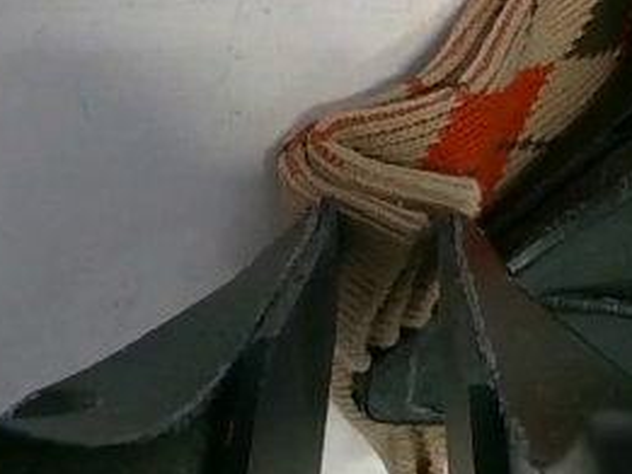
How far back from the lens is point (245, 276)? Use millimetres. A rough figure will do.
Answer:
115
How far away from the viewer does point (282, 95) sit? Use millimetres. A rough figure will do.
Answer:
155
How far off is point (141, 35) from whoever took this picture? Use millimetres. A rough figure will do.
Answer:
137
the depth at point (10, 187)? Use millimetres. A rough figure will do.
Answer:
135
